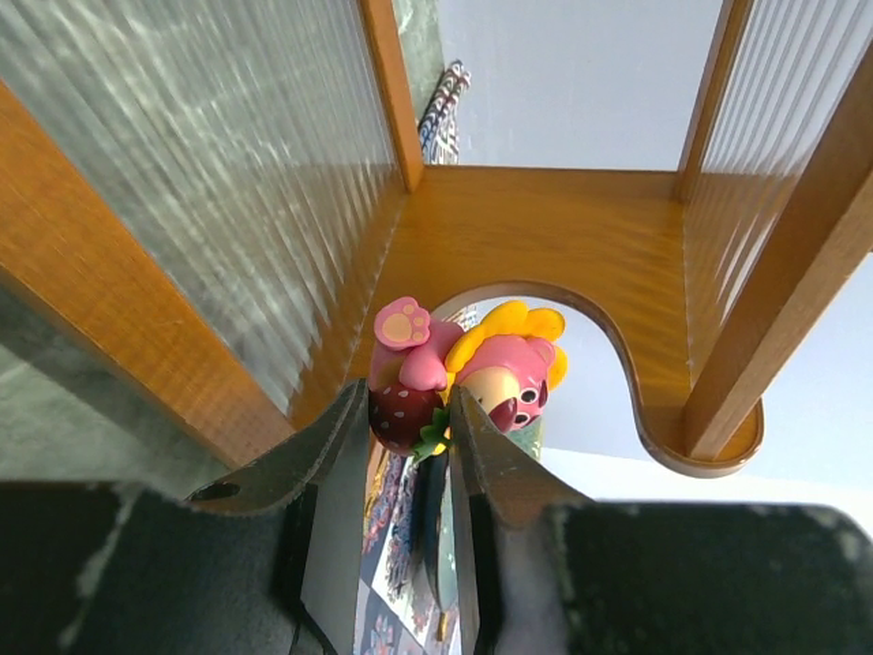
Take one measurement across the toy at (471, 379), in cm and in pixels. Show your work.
Actual size ≈ 5.9 cm
Endpoints: (368, 377), (559, 382)
Size in pixels = √((559 - 368)² + (382 - 377)²) = 191 px
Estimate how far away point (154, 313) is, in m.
0.108
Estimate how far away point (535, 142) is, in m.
0.469
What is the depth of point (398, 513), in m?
0.384
